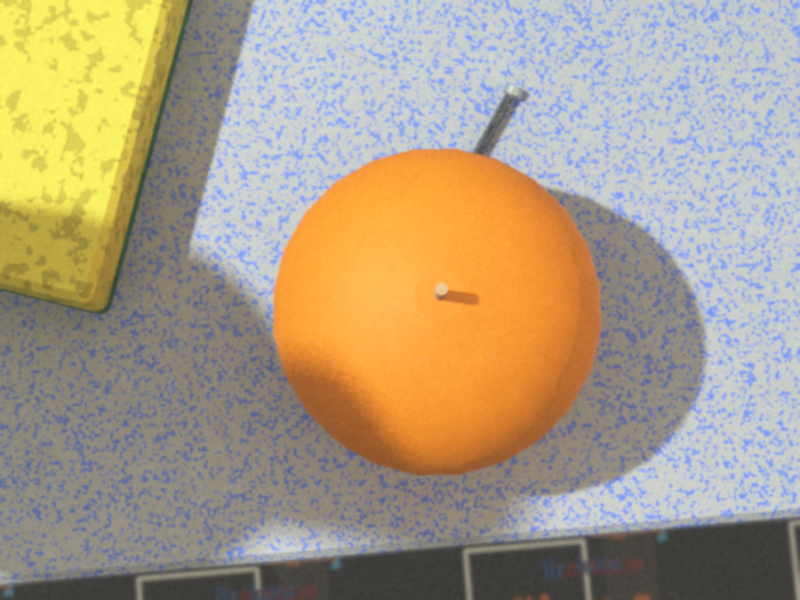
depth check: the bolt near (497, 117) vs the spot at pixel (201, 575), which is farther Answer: The farther one is the spot at pixel (201, 575).
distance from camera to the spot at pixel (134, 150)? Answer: I'd estimate 42.3cm.
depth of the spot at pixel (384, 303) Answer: Close to 37.6cm.
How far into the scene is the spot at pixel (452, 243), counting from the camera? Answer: 37.7cm or so.
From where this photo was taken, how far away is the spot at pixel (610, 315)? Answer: Roughly 44.3cm from the viewpoint.
